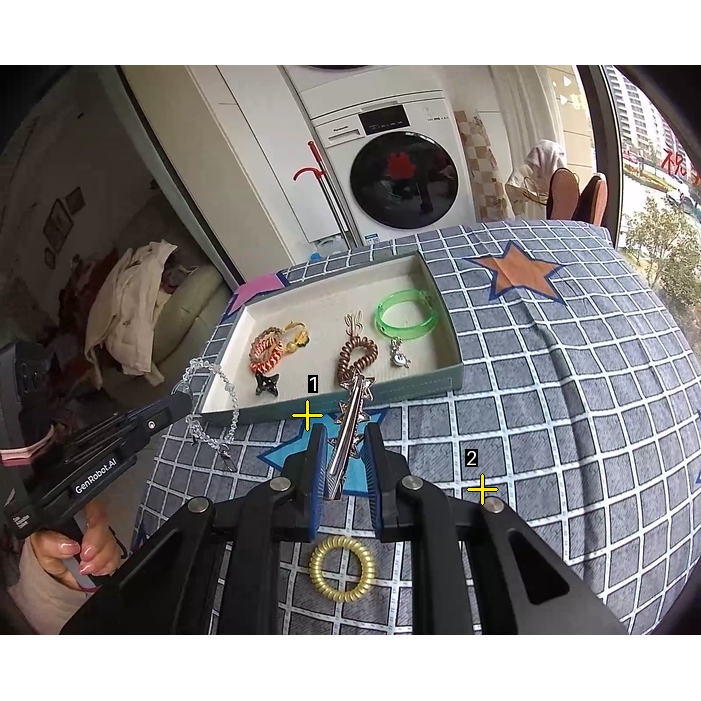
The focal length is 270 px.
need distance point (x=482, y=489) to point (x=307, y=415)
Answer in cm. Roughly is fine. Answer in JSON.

{"result_cm": 18}

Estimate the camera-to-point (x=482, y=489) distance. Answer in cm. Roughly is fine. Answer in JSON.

{"result_cm": 17}

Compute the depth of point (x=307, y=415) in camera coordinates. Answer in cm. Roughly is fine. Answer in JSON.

{"result_cm": 27}

